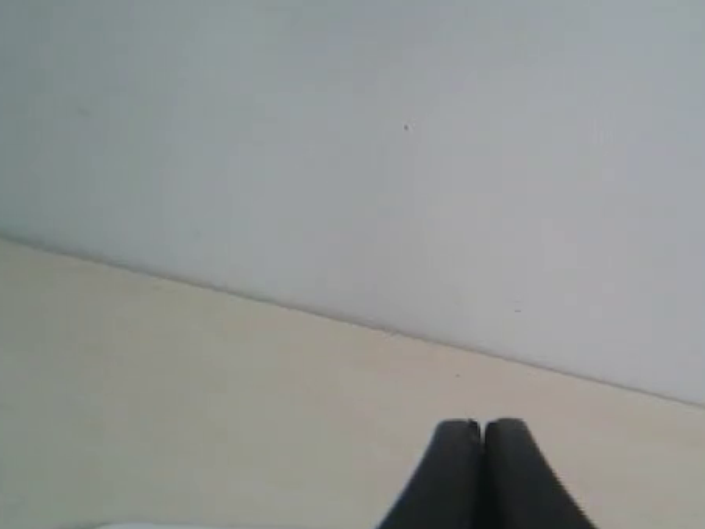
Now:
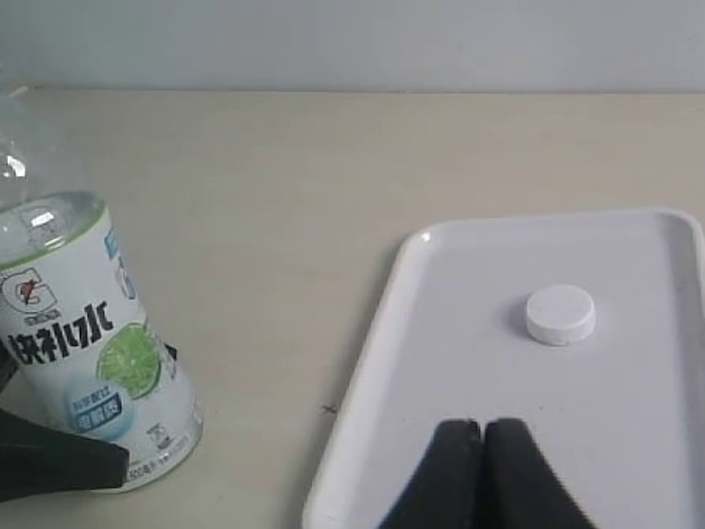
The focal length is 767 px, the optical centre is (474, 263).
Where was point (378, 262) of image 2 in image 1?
out of view
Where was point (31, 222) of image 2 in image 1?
out of view
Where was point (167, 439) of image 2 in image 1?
out of view
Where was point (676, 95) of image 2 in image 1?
[431, 346]
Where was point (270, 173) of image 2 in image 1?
out of view
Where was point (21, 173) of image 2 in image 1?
out of view
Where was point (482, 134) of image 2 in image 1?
[201, 366]
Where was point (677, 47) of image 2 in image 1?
[438, 302]
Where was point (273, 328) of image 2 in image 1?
out of view
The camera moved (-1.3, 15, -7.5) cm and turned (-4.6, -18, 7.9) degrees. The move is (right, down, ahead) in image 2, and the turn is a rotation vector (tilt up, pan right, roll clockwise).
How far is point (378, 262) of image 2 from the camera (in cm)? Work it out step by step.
In image 1: out of view, so can't triangulate
Estimated depth ~ 53.3 cm
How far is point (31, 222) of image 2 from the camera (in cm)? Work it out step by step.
In image 1: out of view, so can't triangulate
Estimated depth ~ 31.7 cm
